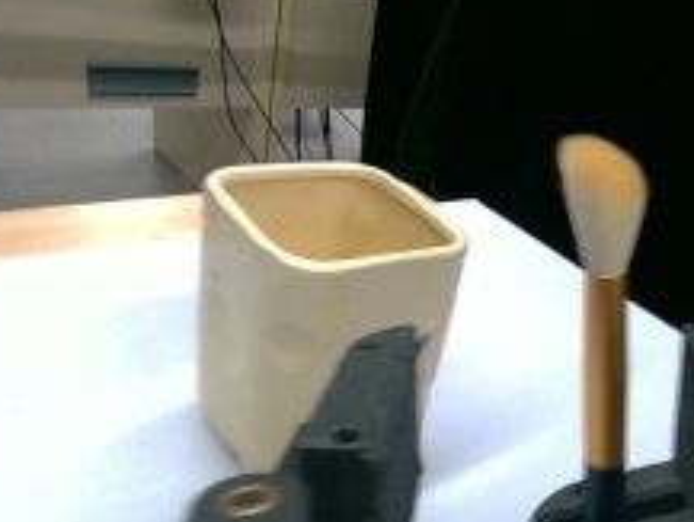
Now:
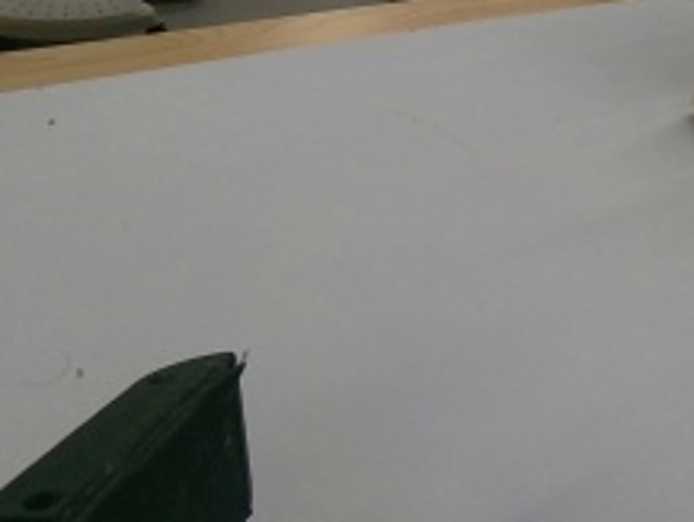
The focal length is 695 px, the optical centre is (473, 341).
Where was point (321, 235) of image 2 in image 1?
out of view
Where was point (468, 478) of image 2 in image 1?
out of view
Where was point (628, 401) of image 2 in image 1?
out of view
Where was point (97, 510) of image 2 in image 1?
on the gripper
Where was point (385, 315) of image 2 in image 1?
out of view
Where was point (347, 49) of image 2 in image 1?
out of view
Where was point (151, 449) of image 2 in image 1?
on the gripper
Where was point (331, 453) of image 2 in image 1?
out of view
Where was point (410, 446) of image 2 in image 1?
out of view
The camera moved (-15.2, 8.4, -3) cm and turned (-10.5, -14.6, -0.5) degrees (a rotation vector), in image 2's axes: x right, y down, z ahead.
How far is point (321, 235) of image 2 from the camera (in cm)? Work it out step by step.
Same point in image 1: out of view, so can't triangulate
Depth by eye ~ 26.6 cm
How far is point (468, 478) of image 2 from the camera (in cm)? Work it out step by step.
Same point in image 1: out of view, so can't triangulate
Depth by eye ~ 19.3 cm
